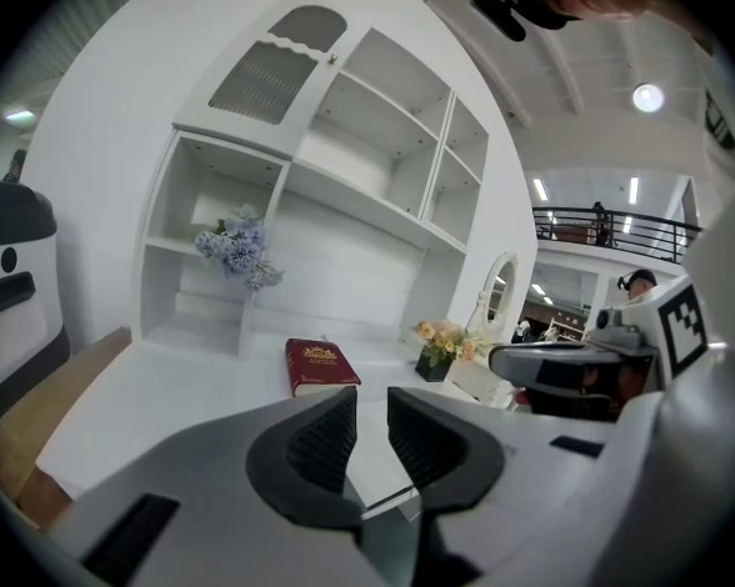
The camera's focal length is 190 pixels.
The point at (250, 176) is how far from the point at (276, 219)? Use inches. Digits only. 6.6
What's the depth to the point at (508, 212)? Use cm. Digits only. 126.4
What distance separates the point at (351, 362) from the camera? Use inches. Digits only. 24.3
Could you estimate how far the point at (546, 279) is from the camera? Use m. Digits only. 3.699
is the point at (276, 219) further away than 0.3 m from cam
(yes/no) yes
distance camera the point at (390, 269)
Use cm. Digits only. 86.4
